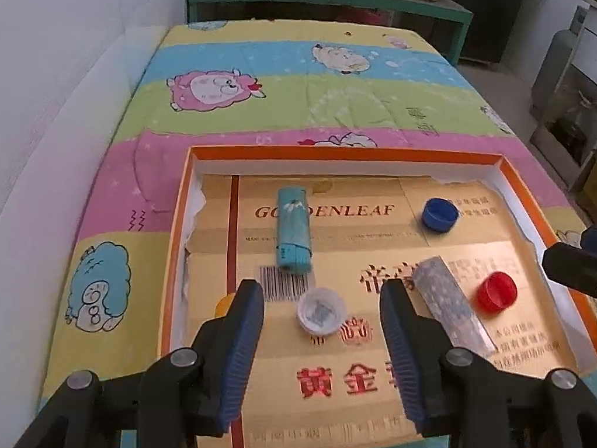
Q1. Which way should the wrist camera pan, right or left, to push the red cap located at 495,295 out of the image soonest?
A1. Left

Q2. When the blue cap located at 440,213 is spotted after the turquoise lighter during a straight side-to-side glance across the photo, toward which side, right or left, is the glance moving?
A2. Right

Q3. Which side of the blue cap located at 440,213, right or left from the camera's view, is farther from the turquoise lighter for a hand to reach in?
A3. Right

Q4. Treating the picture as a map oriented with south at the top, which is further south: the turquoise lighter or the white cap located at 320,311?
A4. The turquoise lighter

